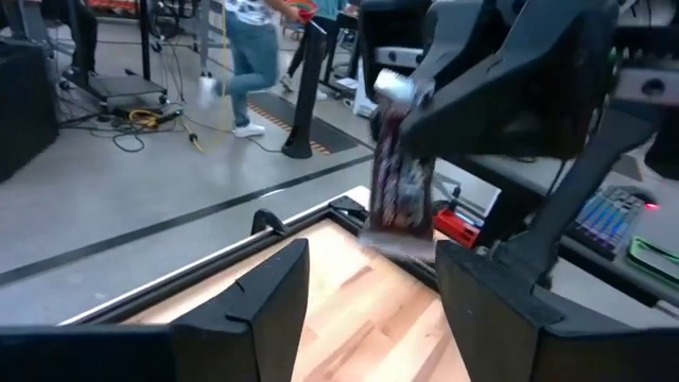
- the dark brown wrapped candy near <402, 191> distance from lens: 11.7 cm
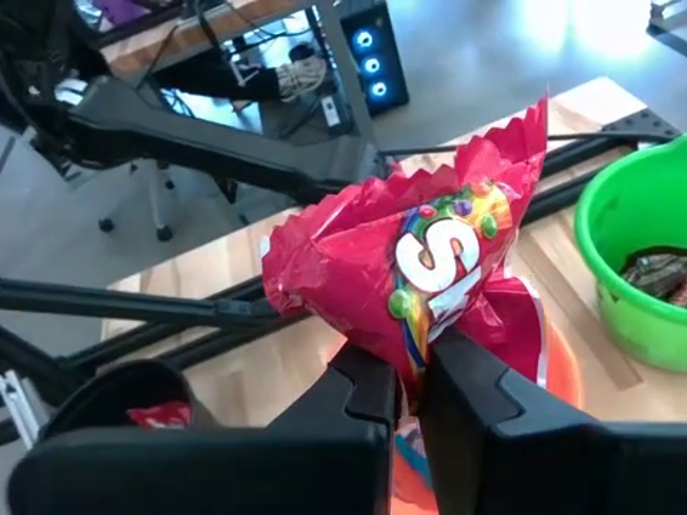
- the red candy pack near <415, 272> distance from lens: 8.0 cm
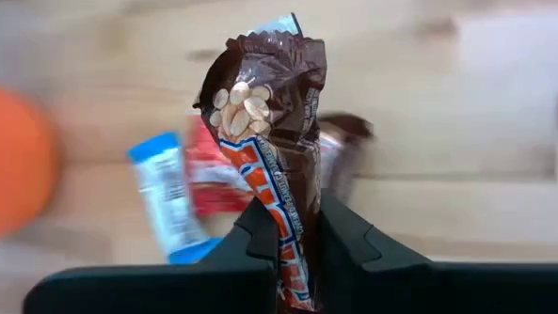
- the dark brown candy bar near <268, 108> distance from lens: 7.2 cm
